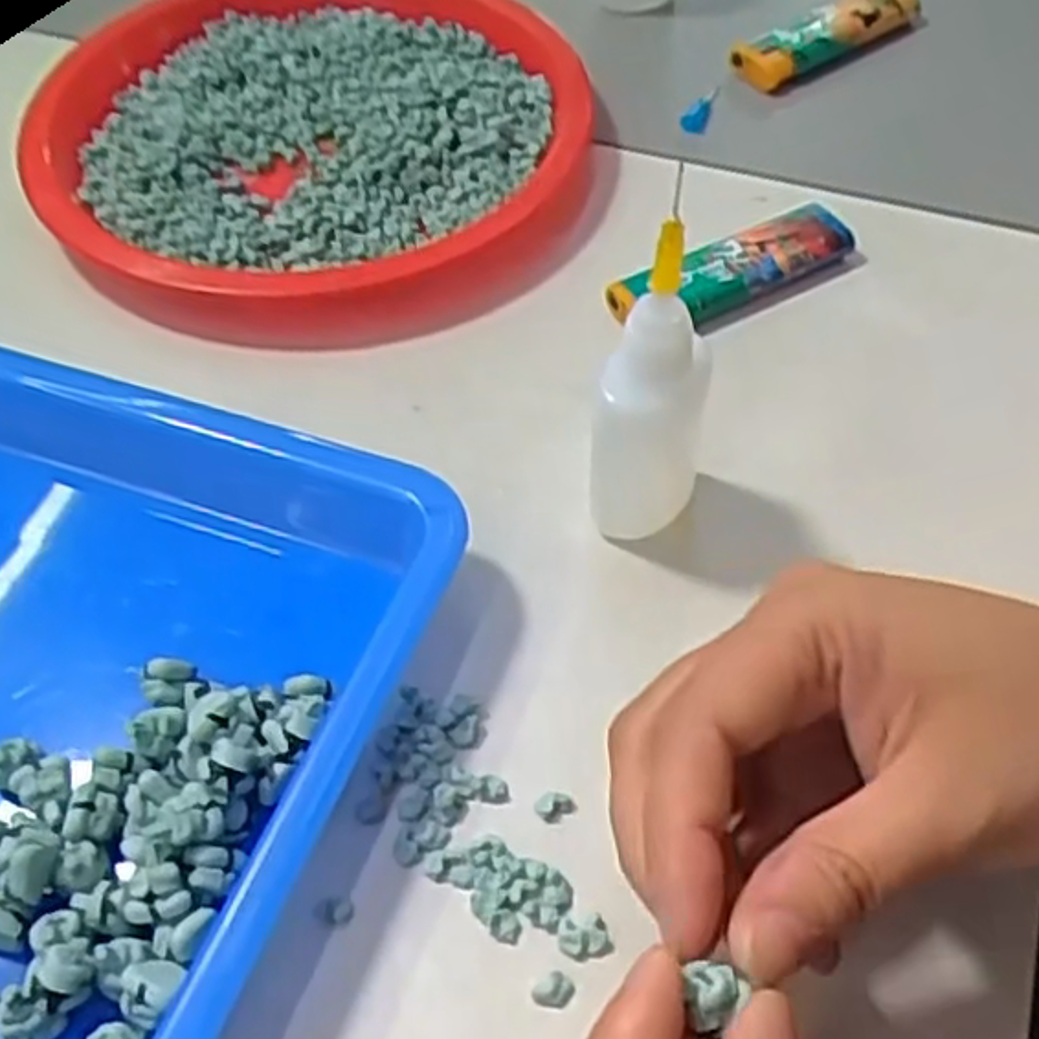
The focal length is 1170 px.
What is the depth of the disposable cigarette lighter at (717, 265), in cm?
35.6
